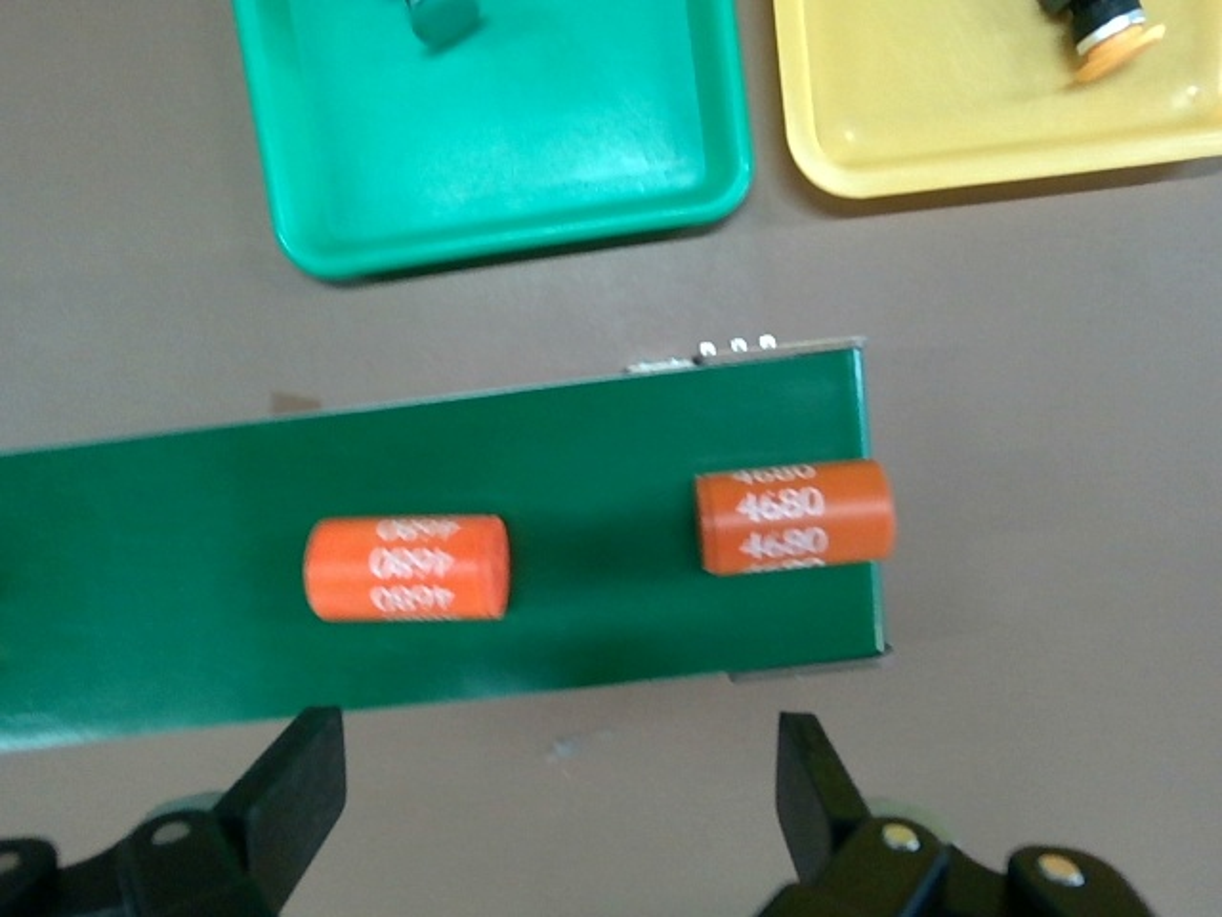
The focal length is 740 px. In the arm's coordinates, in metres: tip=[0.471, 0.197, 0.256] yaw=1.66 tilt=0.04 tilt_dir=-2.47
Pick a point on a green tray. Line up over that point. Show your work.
Green tray: pixel (575, 123)
Spot straight below the gripper: (599, 554)
Gap right in the image ≈ -0.011 m
Gap up in the image ≈ 0.224 m
Image right, in the arm's axes = (cos(yaw), sin(yaw)) = (cos(1.66), sin(1.66)) = (-0.089, 0.996)
Image up, in the arm's axes = (-sin(yaw), cos(yaw)) = (-0.996, -0.089)
Move = gap right · image right + gap up · image up = -0.011 · (-0.089, 0.996) + 0.224 · (-0.996, -0.089) = (-0.222, -0.031) m
Target = tip + move = (0.471, 0.197) + (-0.222, -0.031) = (0.249, 0.166) m
Length of the move = √((-0.222)² + (-0.031)²) = 0.224 m
Already lined up (within 0.02 m)? 0.224 ≥ 0.02, so no
